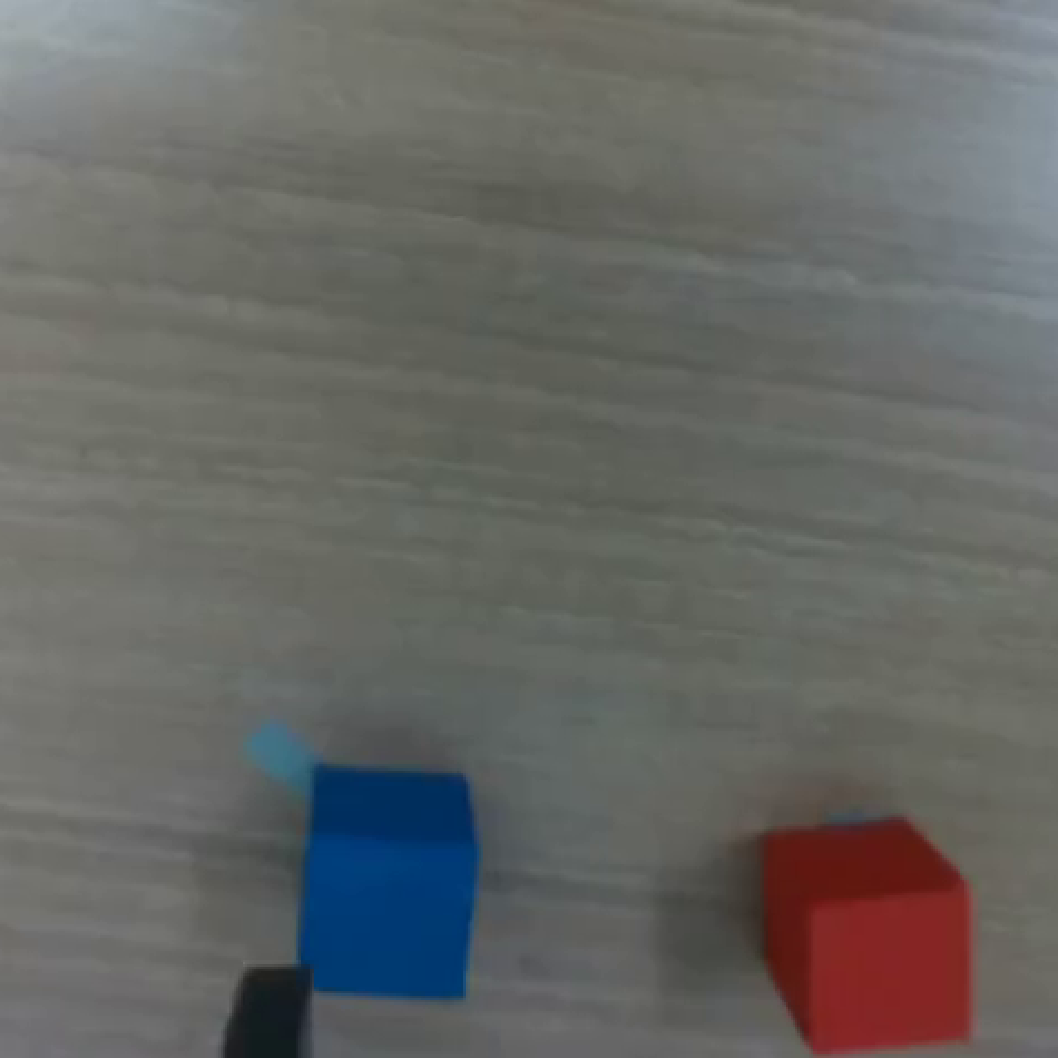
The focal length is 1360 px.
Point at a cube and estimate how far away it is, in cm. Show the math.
Position in the image: (863, 903)
Edges: (767, 944), (969, 927)
Apparent size = √((969 - 767)² + (944 - 927)²) = 203 px
Physical size ≈ 3.3 cm
Depth = focal length · physical size / apparent size = 1360 · 3.3 / 203 = 22.1 cm
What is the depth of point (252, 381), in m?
0.212
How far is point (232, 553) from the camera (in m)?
0.217
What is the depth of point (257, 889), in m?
0.229
